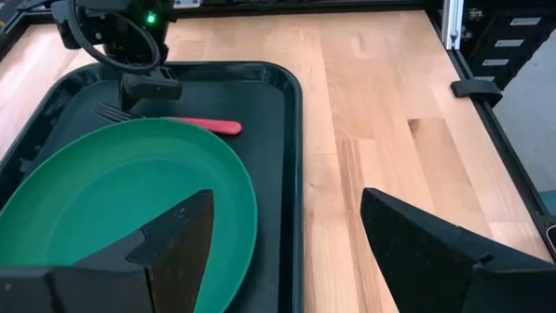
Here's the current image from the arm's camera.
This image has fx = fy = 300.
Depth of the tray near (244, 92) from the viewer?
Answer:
~42.7 centimetres
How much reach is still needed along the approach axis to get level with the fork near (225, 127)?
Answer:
~27.1 centimetres
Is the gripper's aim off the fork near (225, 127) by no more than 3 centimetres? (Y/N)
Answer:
N
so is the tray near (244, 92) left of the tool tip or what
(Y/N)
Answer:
Y
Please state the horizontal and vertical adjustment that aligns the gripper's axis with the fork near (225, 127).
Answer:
5.5 centimetres to the left / 4.4 centimetres down
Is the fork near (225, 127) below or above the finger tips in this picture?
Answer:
above
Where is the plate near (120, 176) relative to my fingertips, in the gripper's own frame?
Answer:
17.4 centimetres to the left / 9.0 centimetres down / 22.2 centimetres forward
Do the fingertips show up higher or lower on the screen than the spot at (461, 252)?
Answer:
higher
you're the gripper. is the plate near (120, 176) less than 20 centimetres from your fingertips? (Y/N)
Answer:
N
